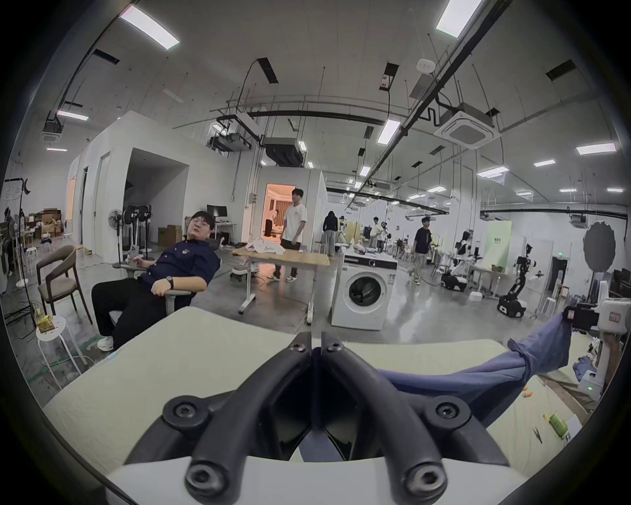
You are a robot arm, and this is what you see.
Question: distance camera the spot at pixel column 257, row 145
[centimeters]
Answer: About 586.5 centimeters.

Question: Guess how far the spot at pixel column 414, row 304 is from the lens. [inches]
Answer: Close to 114.1 inches.

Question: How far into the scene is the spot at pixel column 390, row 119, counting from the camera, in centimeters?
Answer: Somewhere near 293.4 centimeters.

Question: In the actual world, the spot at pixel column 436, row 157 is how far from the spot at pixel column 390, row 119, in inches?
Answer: Close to 237.5 inches.

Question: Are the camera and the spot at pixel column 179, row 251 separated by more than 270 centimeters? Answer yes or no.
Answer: no

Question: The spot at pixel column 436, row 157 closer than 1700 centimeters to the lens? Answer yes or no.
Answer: yes

